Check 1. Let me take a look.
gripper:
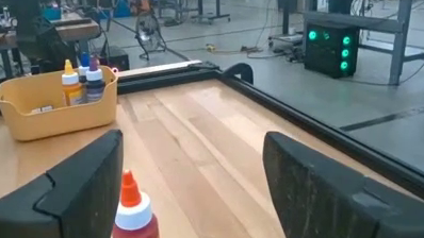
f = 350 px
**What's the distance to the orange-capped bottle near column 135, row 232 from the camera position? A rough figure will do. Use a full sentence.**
In camera coordinates, the orange-capped bottle near column 135, row 232 has a depth of 10 inches.

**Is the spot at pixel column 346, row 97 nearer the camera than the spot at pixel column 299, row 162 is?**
Nope.

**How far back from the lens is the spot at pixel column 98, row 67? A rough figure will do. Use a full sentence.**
From the viewpoint of this photo, the spot at pixel column 98, row 67 is 23 inches away.

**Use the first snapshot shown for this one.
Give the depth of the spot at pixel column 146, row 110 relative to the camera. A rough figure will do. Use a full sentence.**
Along the camera's viewing axis, the spot at pixel column 146, row 110 is 26 inches out.

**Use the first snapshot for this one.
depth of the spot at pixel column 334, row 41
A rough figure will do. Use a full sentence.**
Measured from the camera, the spot at pixel column 334, row 41 is 137 inches away.

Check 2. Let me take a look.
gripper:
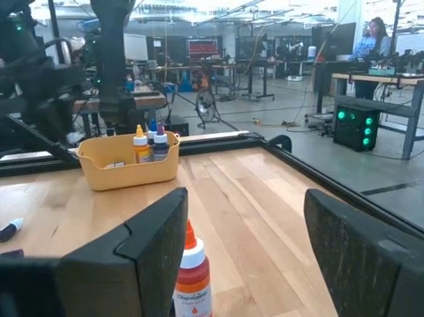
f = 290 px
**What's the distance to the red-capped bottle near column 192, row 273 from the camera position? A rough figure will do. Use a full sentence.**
In this image, the depth of the red-capped bottle near column 192, row 273 is roughly 9 inches.

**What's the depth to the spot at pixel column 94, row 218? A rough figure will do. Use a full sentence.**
The distance from the camera to the spot at pixel column 94, row 218 is 19 inches.

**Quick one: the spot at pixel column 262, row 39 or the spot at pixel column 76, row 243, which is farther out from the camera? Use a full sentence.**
Given the spot at pixel column 76, row 243 and the spot at pixel column 262, row 39, the farther one from the lens is the spot at pixel column 262, row 39.

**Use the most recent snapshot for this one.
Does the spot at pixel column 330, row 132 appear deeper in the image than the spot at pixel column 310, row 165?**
Yep.

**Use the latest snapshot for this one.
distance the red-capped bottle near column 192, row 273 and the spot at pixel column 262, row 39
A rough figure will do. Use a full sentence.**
A string stretched from the red-capped bottle near column 192, row 273 to the spot at pixel column 262, row 39 would measure 195 inches.

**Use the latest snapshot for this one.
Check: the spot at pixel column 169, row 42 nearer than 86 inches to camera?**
Nope.

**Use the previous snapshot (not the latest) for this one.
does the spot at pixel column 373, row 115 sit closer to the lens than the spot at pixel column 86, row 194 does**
Nope.

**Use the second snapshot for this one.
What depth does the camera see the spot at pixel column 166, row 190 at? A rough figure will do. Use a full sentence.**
The z-distance from the camera to the spot at pixel column 166, row 190 is 23 inches.

